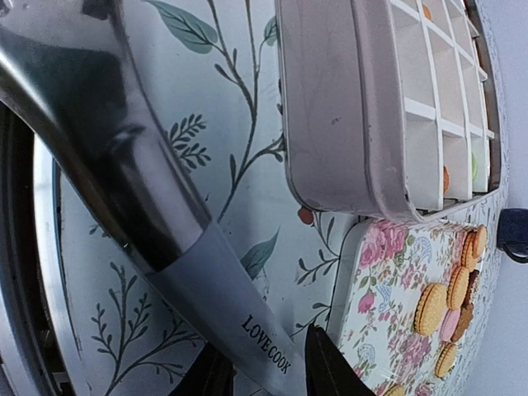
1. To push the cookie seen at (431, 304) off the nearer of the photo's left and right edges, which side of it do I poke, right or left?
left
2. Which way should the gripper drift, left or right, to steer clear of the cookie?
left
